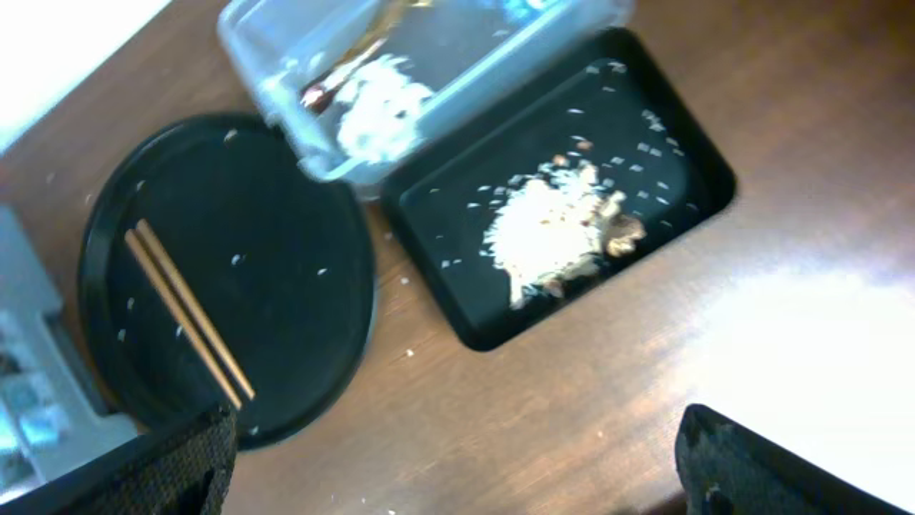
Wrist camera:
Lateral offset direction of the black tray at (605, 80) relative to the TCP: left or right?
right
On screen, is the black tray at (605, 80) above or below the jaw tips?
above
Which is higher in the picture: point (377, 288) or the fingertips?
point (377, 288)
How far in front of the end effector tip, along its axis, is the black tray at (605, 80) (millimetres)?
392
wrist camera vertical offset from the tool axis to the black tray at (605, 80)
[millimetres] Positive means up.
41
